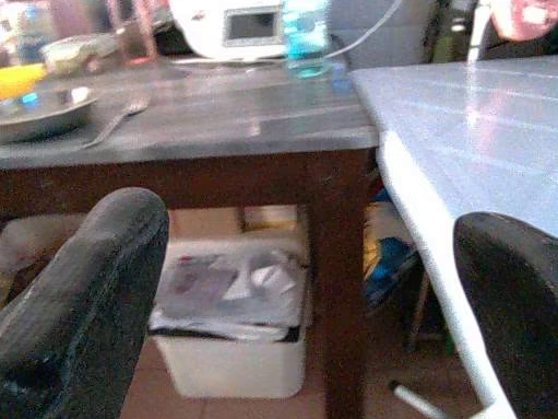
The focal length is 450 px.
Relative to the camera, pixel (24, 62) sits at a depth of thirty-six inches.
Pixel (120, 251) is at a depth of three inches.
From the viewpoint of this photo, pixel (472, 218) is four inches away.
Relative to the camera, pixel (452, 197) sits at a depth of twelve inches.
